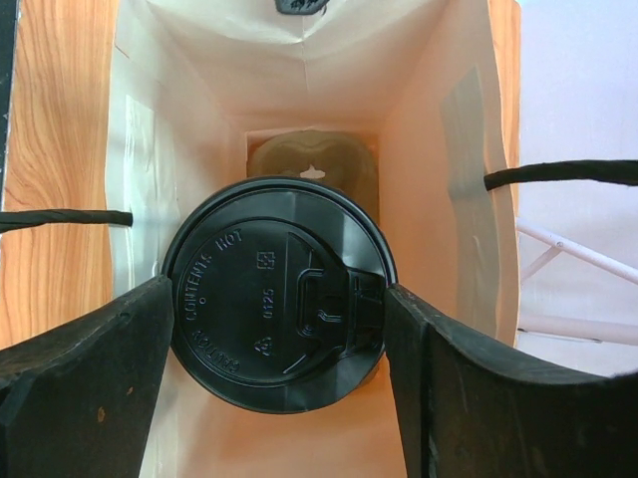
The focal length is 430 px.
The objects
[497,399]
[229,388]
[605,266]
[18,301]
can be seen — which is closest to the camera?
[497,399]

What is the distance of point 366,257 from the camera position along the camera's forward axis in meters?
0.150

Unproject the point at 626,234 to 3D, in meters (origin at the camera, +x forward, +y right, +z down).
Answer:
(0.616, 0.426, -0.006)

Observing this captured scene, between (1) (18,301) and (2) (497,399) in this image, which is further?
(1) (18,301)

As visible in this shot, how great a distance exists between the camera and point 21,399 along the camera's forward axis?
0.212 ft

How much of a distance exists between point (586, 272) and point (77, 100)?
0.679m

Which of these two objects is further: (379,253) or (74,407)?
(379,253)

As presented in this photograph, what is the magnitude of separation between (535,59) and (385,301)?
741 millimetres

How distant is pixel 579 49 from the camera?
67.3cm

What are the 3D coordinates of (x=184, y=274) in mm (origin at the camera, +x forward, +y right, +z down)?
(146, -47, 12)

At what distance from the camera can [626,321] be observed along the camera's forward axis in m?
0.603

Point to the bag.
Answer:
[173,129]

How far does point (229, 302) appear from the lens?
14.7 cm

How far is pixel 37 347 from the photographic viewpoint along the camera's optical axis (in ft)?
0.274

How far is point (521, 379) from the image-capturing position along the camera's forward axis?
0.207ft

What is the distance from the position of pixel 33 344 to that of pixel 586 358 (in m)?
0.727

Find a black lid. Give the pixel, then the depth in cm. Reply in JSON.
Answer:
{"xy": [275, 288], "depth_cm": 14.8}

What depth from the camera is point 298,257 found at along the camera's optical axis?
0.148 m

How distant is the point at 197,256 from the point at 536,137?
71.1 cm
